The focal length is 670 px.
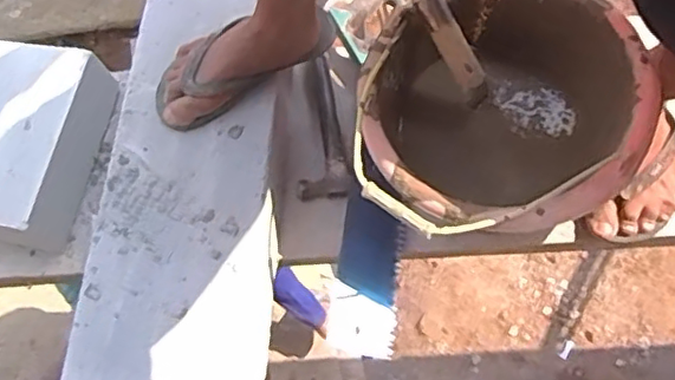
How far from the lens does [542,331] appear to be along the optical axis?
2109 mm

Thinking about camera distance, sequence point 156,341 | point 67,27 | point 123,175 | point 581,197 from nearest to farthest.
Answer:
1. point 581,197
2. point 156,341
3. point 123,175
4. point 67,27

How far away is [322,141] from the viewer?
859 mm

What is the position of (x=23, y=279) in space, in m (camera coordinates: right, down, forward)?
(-0.398, 0.111, 0.844)

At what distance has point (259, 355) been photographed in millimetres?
743

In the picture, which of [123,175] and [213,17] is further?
[213,17]

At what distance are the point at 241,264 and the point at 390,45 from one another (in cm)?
28.3

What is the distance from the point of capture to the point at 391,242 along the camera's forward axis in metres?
0.791

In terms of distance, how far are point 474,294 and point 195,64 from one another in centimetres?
159.8

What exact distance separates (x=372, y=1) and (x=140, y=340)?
1.697ft

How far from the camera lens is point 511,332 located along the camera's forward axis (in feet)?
6.919

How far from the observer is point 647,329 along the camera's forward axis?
207.2 cm

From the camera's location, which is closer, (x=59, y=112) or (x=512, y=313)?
(x=59, y=112)

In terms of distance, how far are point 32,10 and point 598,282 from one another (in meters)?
2.296

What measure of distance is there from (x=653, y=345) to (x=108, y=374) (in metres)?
1.784

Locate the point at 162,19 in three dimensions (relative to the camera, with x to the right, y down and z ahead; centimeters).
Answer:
(-22.7, -22.1, 84.1)

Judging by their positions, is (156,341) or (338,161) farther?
(338,161)

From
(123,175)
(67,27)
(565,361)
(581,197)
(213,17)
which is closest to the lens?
(581,197)

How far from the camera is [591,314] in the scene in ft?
6.924

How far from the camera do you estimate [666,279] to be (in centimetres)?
211.1

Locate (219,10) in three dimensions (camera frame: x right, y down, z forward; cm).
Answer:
(-15.6, -23.7, 85.6)

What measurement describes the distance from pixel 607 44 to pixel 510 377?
1.463 metres

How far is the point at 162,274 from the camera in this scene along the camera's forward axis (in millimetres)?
729
